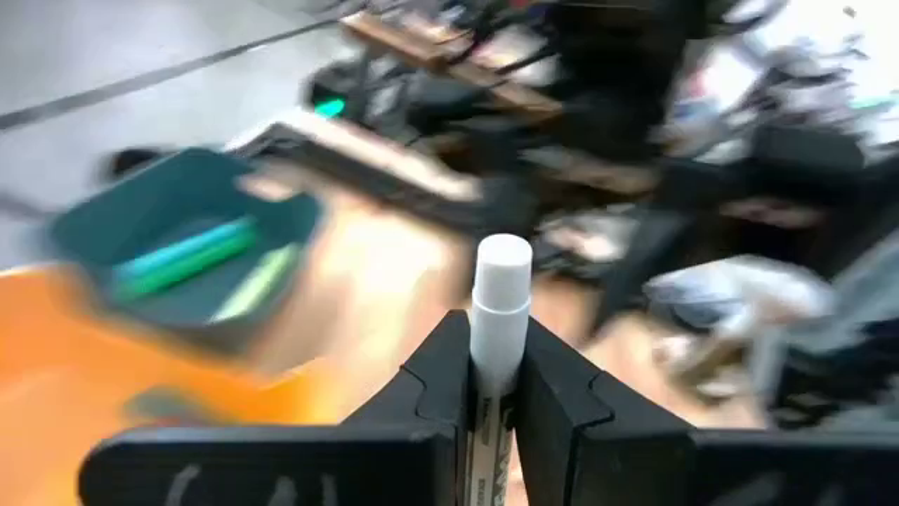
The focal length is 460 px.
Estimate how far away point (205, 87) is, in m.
2.543
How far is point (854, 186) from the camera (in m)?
0.154
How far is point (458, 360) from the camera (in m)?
0.079
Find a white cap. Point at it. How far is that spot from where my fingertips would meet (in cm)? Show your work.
Where the fingertips would meet: pixel (494, 337), depth ≈ 11.0 cm
White cap: pixel (500, 294), depth ≈ 7.4 cm
Forward = object depth - fingertip depth = 7.4 - 11.0 = -3.6 cm
Right of the fingertips ≈ -0.2 cm
Down from the fingertips ≈ -1.3 cm
Straight-line distance = √(forward² + right² + down²) = √((-3.6)² + (-0.2)² + (-1.3)²) = 3.8 cm
